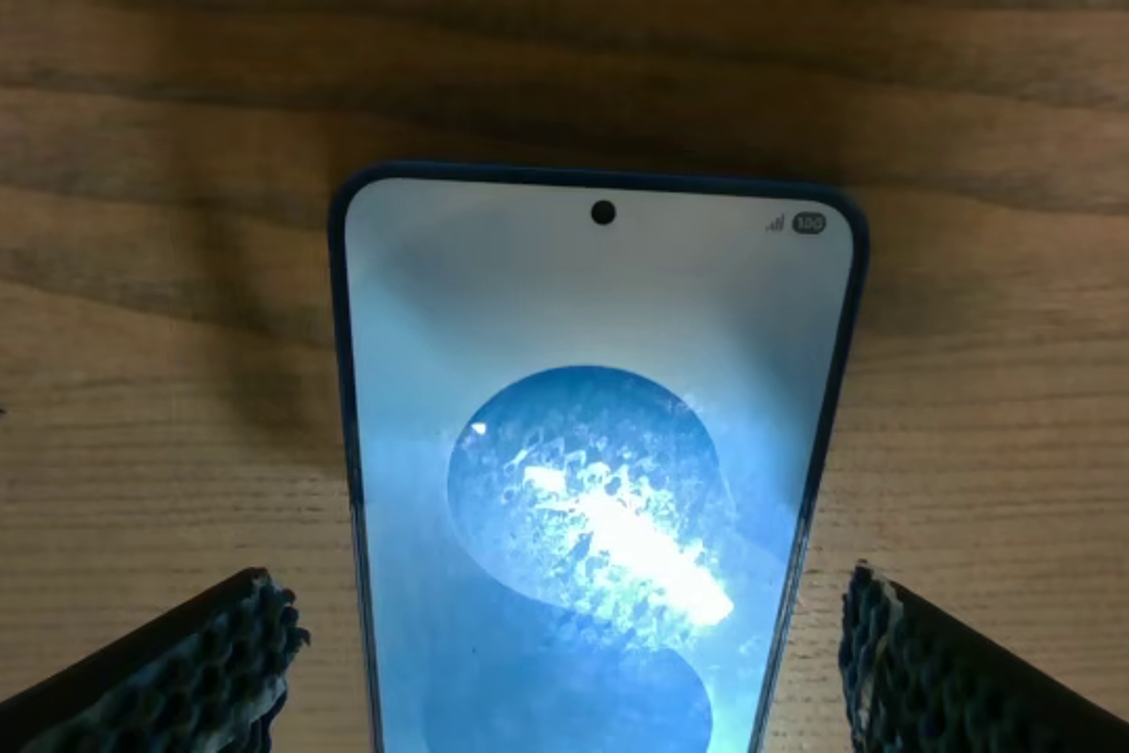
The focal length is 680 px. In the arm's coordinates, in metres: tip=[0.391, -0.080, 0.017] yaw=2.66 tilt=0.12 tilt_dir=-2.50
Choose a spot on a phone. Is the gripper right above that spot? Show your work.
Phone: at (594, 316)
Where the gripper would land: (562, 543)
Gap right in the picture ≈ 0.005 m
Gap up in the picture ≈ 0.039 m
Picture right, in the arm's axes = (cos(yaw), sin(yaw)) = (cos(2.66), sin(2.66)) = (-0.886, 0.463)
Picture up, in the arm's axes = (-sin(yaw), cos(yaw)) = (-0.463, -0.886)
Move = gap right × picture right + gap up × picture up = 0.005 × (-0.886, 0.463) + 0.039 × (-0.463, -0.886) = (-0.022, -0.032) m
Goal = tip + move = (0.391, -0.080) + (-0.022, -0.032) = (0.369, -0.112) m
Length of the move = √((-0.022)² + (-0.032)²) = 0.039 m
Lined up (within 0.02 m)? 0.039 ≥ 0.02, so no
